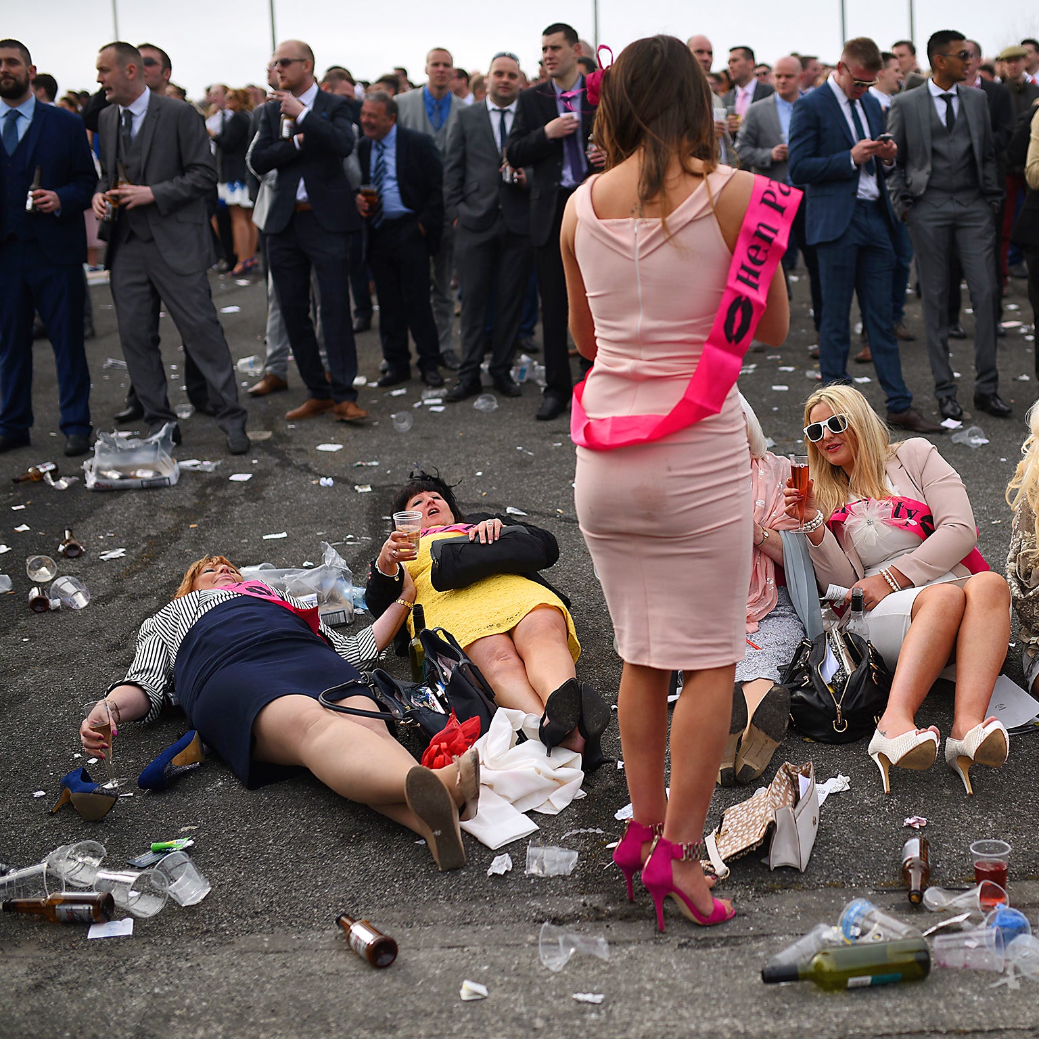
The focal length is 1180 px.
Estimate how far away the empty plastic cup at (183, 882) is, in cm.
314.8
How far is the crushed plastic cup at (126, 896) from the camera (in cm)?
310.4
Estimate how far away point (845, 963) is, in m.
2.59
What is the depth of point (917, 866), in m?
3.01
